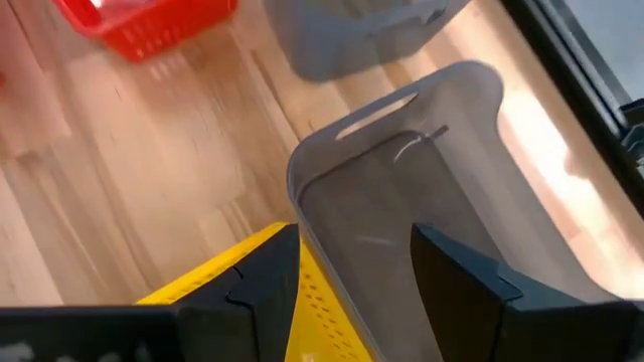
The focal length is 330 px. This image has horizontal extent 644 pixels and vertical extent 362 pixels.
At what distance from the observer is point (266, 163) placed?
0.237 metres

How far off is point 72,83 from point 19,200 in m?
0.083

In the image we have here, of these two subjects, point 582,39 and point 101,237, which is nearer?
point 101,237

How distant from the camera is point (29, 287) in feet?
0.638

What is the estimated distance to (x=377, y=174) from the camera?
0.251 m

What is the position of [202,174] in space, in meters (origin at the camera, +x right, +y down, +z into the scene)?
(-0.087, -0.005, 0.227)

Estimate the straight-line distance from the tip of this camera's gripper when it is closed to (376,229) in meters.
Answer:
0.137

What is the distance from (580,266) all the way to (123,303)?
34.5 centimetres

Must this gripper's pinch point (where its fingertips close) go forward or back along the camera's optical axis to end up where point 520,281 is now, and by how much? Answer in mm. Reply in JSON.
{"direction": "back", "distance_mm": 41}

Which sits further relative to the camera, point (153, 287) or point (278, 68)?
point (278, 68)

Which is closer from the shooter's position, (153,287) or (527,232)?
(153,287)

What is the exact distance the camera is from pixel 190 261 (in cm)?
21.4

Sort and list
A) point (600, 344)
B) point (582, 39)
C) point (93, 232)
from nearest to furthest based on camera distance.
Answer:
1. point (600, 344)
2. point (93, 232)
3. point (582, 39)

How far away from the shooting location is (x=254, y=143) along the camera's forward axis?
0.238 meters

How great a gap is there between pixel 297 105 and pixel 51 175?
0.169 metres

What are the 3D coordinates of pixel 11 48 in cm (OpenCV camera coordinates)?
(-21.3, -9.0, 21.8)

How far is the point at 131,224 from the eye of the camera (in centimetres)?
21.2

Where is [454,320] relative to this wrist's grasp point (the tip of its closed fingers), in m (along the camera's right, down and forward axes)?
(0.020, 0.015, -0.032)

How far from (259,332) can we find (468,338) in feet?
0.150

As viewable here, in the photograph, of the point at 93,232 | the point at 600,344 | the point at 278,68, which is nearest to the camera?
the point at 600,344

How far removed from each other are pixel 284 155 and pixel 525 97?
0.224 metres

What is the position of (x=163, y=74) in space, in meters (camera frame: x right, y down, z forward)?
(-0.119, -0.078, 0.235)

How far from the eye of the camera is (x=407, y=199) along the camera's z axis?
252 millimetres

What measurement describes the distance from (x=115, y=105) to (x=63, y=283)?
0.119 metres

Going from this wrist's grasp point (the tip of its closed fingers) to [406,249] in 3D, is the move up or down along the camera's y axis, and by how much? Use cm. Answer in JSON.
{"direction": "down", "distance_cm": 3.2}

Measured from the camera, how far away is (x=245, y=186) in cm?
23.1

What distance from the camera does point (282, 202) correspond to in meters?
0.234
